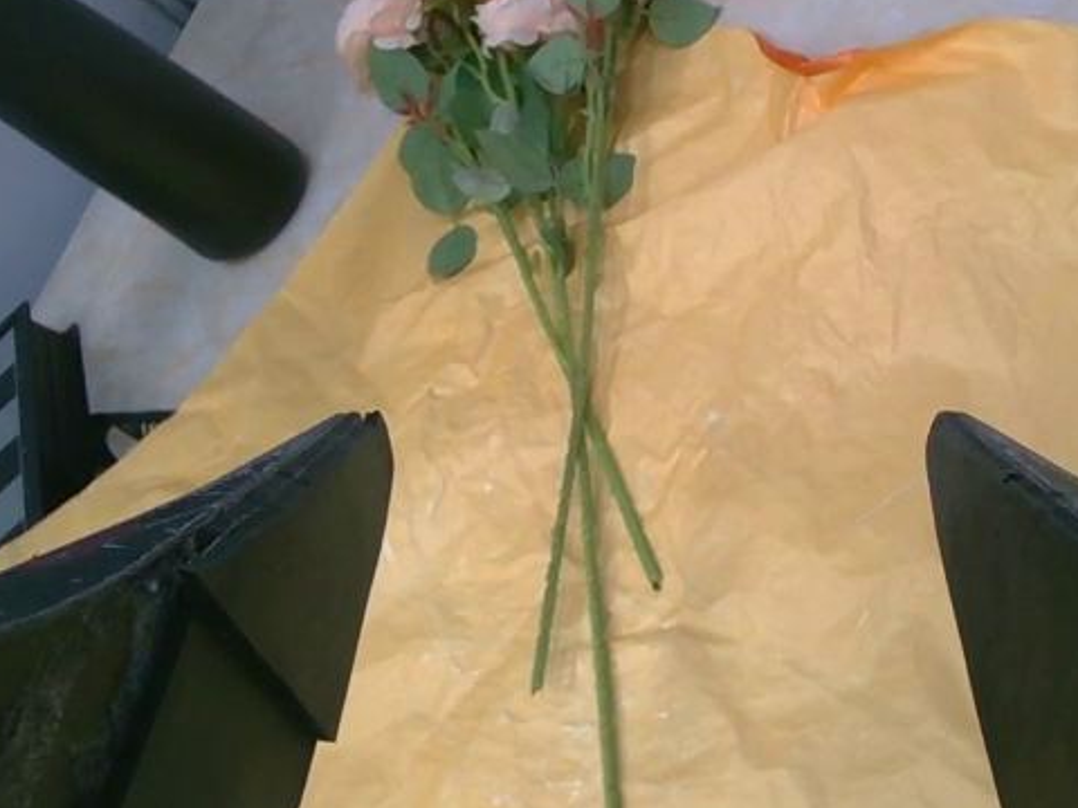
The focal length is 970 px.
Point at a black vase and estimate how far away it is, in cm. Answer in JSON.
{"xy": [70, 79], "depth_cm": 52.5}
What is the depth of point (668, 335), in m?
0.437
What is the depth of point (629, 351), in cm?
44.3
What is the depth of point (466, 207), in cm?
55.2
